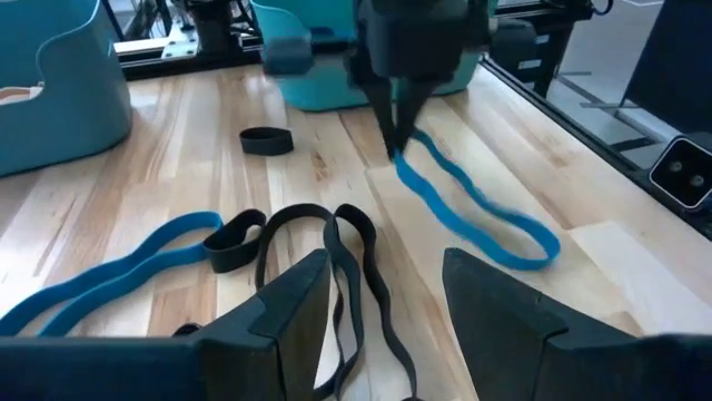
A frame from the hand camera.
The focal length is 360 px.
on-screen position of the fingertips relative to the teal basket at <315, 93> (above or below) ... below
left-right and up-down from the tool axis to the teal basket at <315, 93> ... left: 0.06 m / up: 0.03 m
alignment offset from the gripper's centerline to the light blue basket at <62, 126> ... left: 0.30 m / up: 0.01 m
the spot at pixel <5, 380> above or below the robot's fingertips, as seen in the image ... below
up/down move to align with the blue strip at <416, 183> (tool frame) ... down: 0.04 m
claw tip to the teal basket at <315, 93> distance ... 0.33 m
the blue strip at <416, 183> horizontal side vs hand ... right
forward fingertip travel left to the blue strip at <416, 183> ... 0.21 m
